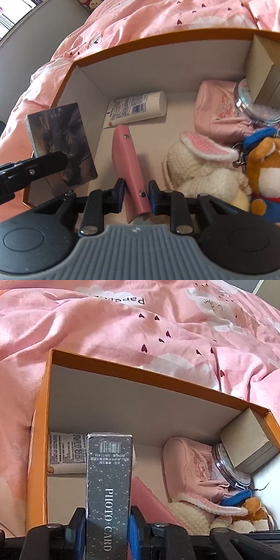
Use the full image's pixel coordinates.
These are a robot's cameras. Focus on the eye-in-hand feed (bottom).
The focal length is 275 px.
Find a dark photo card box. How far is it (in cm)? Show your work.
Pixel: (108, 496)
Edges: (86, 509), (129, 510)
Apparent span = sqrt((129 - 86)^2 + (510 - 509)^2) = 43 px
True span: about 2.3 cm
Depth = focal length * true span / apparent span = 275 * 2.3 / 43 = 14.7 cm
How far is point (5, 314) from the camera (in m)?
0.38
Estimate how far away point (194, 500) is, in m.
0.27
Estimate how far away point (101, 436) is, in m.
0.14
